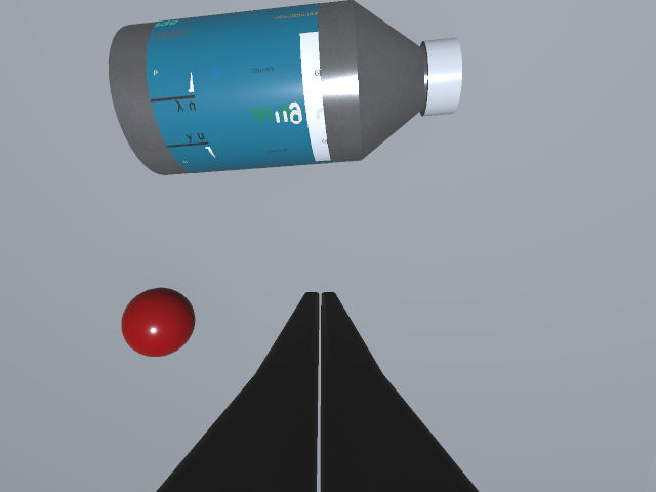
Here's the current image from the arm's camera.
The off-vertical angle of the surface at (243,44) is 53°.
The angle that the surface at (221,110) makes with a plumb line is 86°.
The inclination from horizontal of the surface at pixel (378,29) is 61°.
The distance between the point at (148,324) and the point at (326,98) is 16.5 centimetres.
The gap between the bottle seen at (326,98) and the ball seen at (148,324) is 8.2 centimetres.
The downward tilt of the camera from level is 64°.
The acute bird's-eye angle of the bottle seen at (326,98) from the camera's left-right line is 5°.
